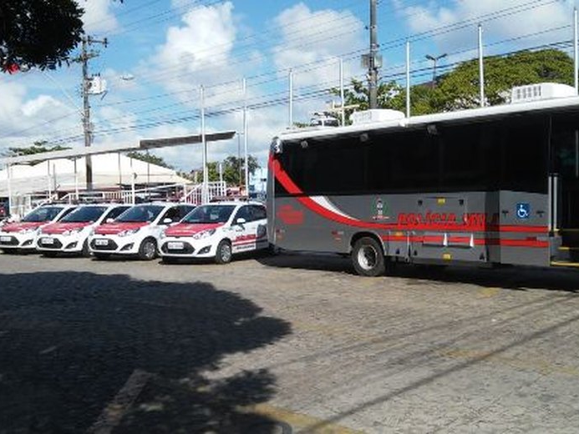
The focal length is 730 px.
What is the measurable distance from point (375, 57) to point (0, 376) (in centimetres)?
1865

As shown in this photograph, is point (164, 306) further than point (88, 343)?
Yes

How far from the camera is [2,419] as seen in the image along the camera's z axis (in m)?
5.73

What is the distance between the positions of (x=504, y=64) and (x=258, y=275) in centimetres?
3792

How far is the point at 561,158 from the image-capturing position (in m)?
11.9

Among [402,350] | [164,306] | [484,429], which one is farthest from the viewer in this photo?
[164,306]

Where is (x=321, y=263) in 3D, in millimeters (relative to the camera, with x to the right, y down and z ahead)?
(799, 1169, 18317)

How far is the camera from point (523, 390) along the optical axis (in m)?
6.29

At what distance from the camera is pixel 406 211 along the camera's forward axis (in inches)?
558

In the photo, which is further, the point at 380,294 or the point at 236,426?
the point at 380,294

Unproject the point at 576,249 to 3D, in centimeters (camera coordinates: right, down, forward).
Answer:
(466, 52, 1196)

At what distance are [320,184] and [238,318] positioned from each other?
6.40m

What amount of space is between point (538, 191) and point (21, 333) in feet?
27.1

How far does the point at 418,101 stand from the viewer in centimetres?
4897

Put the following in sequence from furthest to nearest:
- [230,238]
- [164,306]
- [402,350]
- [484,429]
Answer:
[230,238] → [164,306] → [402,350] → [484,429]

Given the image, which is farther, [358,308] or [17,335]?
[358,308]

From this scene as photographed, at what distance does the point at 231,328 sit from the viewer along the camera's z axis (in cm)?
934

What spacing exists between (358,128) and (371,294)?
4.08 m

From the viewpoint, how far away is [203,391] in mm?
6389

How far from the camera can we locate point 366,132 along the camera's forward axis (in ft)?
49.0

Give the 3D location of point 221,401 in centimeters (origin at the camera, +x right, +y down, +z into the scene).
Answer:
(-57, 156, 609)

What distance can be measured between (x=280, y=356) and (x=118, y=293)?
598cm

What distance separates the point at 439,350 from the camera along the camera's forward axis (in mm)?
7897
